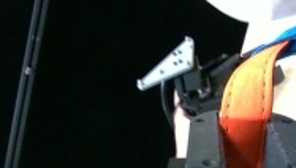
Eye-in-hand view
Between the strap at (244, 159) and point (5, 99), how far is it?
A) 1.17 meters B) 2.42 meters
A
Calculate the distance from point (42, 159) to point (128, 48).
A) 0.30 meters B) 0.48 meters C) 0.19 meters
B
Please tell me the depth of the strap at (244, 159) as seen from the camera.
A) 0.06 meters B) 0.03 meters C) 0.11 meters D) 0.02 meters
C
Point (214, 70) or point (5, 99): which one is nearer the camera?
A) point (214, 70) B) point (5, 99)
A
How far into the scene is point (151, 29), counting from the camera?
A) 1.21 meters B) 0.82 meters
A
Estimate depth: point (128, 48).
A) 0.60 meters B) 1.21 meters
B
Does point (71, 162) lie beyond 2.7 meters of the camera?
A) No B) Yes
A
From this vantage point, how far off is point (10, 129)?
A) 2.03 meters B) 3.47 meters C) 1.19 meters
C
